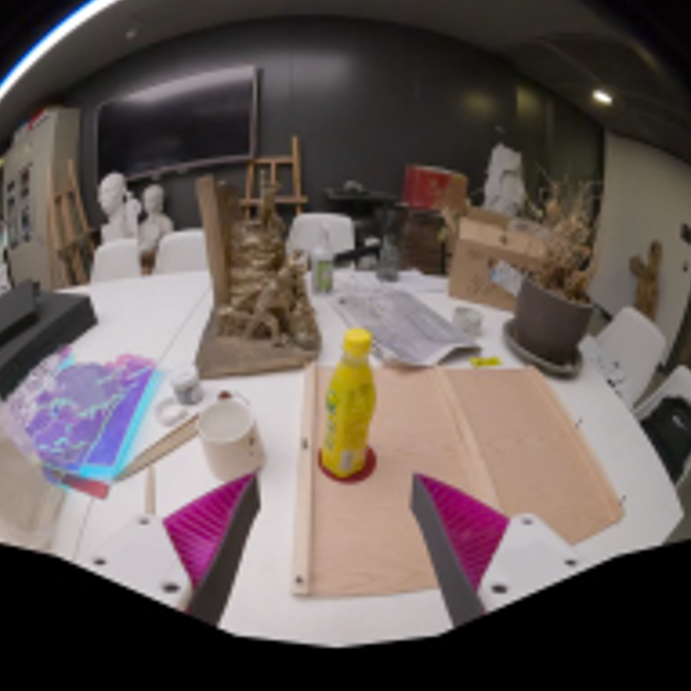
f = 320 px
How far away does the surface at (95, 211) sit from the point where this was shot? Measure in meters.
2.028 meters
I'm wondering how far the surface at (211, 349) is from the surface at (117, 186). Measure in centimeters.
220.3 centimeters
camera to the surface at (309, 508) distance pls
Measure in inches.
14.7 inches
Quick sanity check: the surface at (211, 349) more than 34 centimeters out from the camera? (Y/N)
Y
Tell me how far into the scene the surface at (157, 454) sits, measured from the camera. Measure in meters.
0.429 meters
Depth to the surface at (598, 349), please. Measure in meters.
1.290 meters
